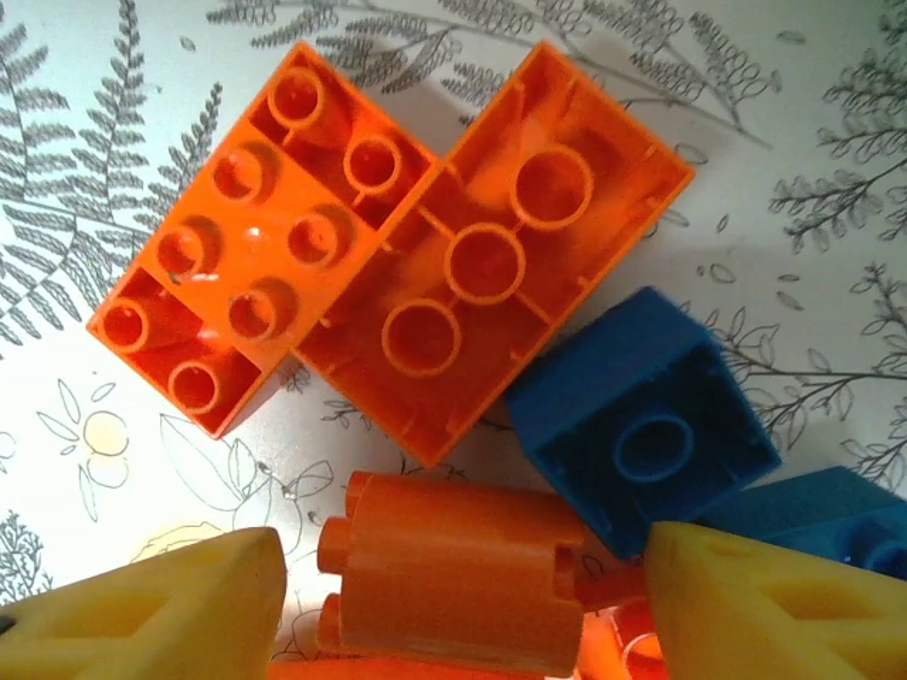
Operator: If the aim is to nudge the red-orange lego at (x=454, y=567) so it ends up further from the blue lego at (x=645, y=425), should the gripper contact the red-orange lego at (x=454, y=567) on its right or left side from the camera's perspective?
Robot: Right
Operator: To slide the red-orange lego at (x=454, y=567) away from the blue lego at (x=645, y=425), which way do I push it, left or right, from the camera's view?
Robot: Left
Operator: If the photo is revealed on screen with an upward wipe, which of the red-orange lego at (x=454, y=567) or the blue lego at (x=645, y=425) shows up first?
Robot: The red-orange lego
